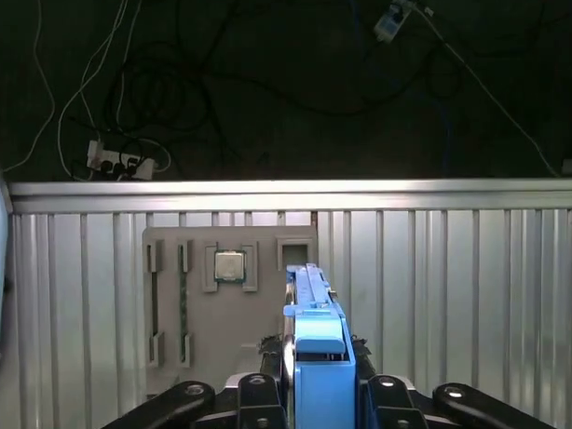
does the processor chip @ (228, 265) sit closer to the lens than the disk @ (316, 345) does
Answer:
No
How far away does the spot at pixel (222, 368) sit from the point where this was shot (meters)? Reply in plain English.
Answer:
About 0.437 m.
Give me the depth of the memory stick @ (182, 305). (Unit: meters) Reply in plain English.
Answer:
Depth: 0.413 m.
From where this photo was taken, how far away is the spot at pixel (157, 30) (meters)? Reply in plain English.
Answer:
About 1.228 m.
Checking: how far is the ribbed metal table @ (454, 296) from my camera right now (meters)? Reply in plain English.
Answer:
The ribbed metal table @ (454, 296) sits about 0.444 m away.
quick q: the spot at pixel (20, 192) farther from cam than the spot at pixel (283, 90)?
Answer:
No
